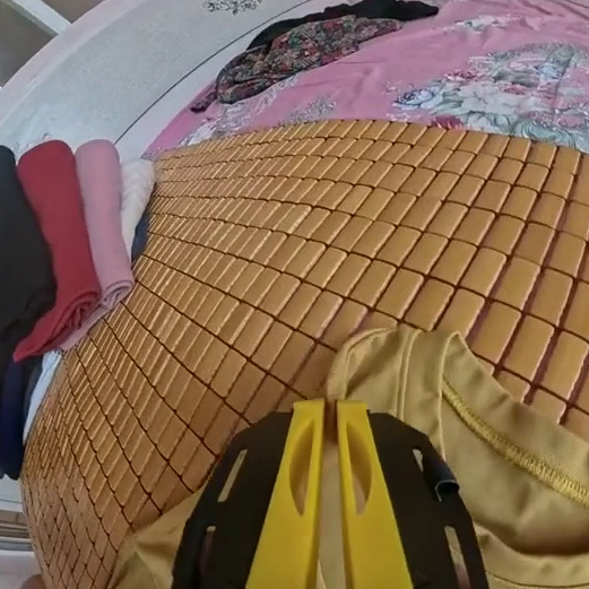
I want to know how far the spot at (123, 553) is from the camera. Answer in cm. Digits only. 21.9
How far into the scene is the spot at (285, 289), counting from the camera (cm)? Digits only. 28.5
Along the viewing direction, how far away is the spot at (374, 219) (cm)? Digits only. 28.7
